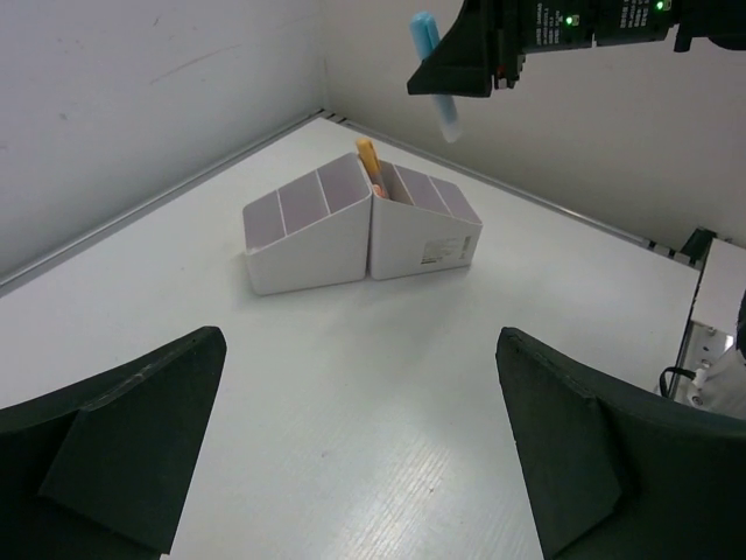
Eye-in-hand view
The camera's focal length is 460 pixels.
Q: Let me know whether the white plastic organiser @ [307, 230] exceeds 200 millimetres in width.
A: No
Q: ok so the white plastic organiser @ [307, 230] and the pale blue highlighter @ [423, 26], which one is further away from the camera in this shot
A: The white plastic organiser
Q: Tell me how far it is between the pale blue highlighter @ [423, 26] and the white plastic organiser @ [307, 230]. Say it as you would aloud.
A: Two hundred thirty millimetres
